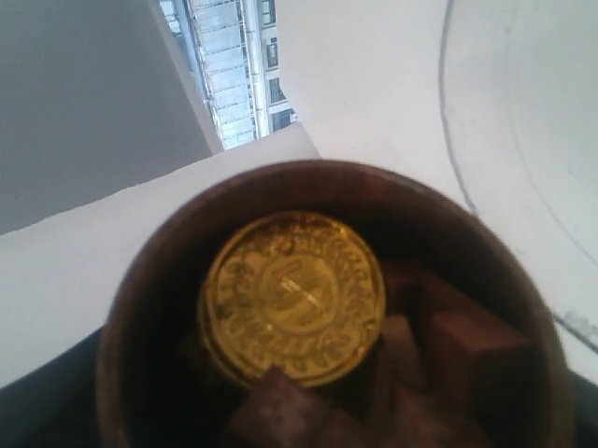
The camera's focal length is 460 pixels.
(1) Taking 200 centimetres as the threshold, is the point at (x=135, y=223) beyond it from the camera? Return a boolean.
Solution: false
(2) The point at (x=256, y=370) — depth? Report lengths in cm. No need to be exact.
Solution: Maybe 8 centimetres.
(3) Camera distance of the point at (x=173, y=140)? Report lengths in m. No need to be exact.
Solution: That's 1.25 metres.
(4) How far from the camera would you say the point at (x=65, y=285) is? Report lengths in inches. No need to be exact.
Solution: Depth: 25 inches.
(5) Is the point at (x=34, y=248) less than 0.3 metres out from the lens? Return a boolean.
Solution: false
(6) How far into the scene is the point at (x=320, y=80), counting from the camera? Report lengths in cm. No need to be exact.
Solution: Estimated at 60 centimetres.
